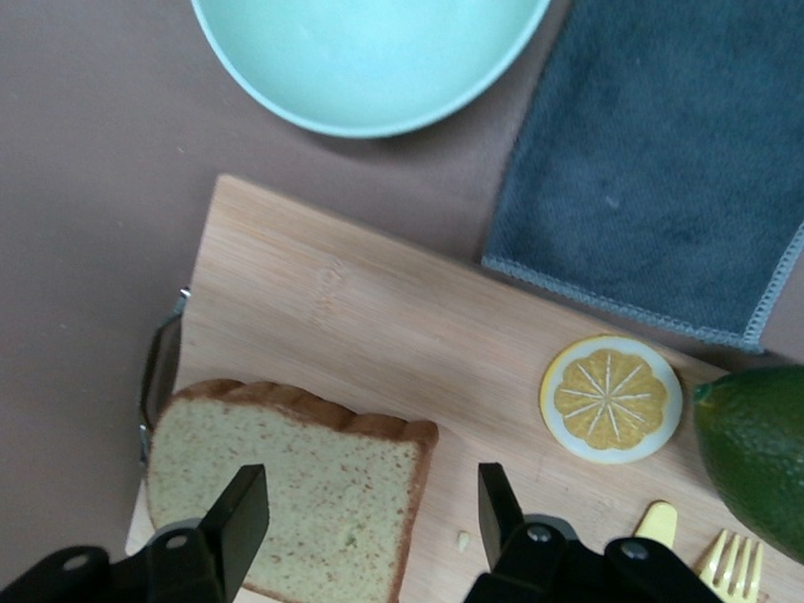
> Relative to my fingertips, how far to the side is the avocado at (758, 455)? Use a full sentence.
The side offset from the fingertips to the avocado at (758, 455) works out to 127 millimetres right.
